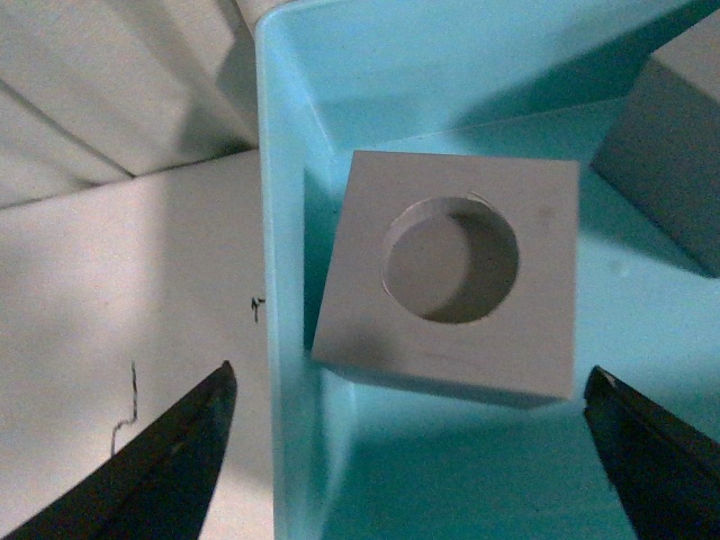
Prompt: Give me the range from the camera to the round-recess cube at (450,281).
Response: Maybe 171 mm.

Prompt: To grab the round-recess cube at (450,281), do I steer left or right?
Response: The round-recess cube at (450,281)? right.

